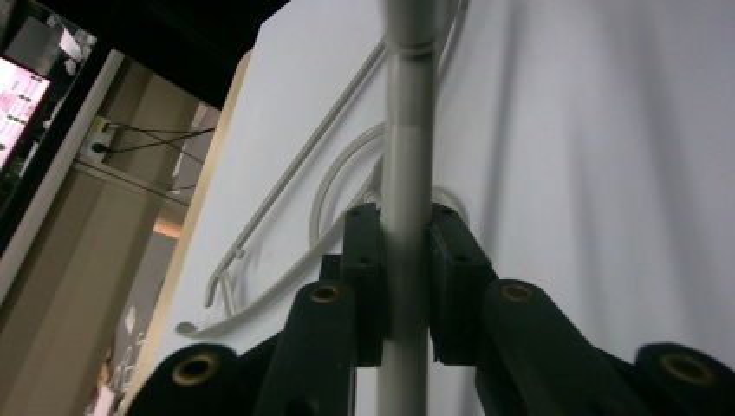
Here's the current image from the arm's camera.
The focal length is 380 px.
Please tell me the depth of point <181, 182> as seen from the camera. Round it.

roughly 1.77 m

So how far away from us is the bar at <404, 174> in this picture? Round it.

roughly 0.09 m

Give me the range from the camera to point <616, 84>. Round it.

roughly 0.19 m

Along the camera's depth axis, how much farther is point <255, 221> than point <567, 177>? Round it.

roughly 0.16 m

Camera-to-point <96, 366> range? Round it.

roughly 1.35 m

What depth would a depth sensor at the camera report for point <203, 82>? Round it.

roughly 1.37 m

What's the range from the camera to point <45, 25>? Round it.

roughly 1.80 m

